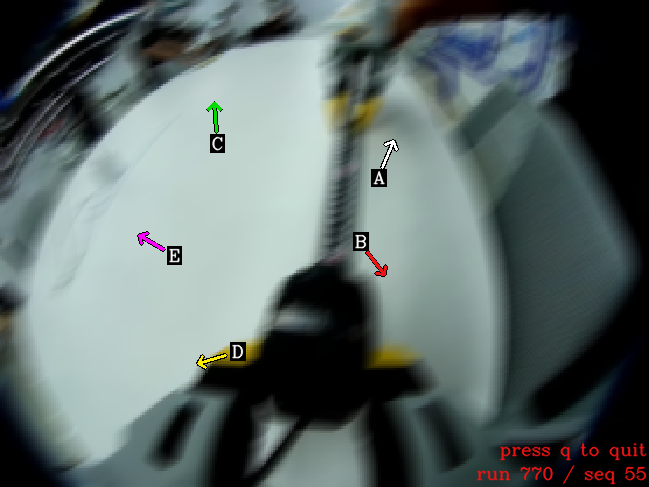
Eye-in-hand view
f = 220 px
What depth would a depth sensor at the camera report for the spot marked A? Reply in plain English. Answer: The camera is 10.1 inches from the spot marked A.
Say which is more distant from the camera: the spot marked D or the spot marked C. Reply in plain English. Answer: the spot marked C
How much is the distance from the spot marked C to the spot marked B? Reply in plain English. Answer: Close to 18.7 inches.
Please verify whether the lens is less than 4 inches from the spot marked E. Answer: no
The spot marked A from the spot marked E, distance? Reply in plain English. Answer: 13.9 inches or so.
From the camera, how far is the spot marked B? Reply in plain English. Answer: I'd estimate 6.8 inches.
